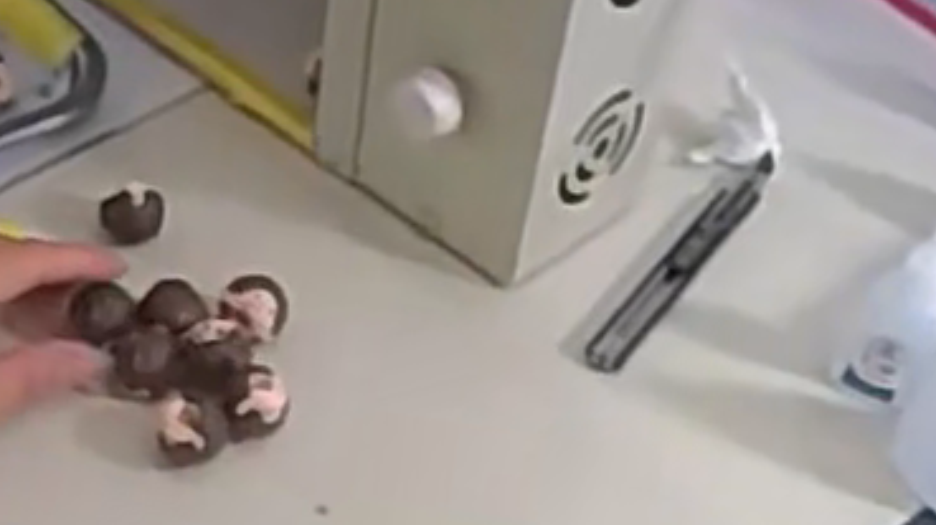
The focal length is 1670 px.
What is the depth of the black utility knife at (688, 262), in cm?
66.3
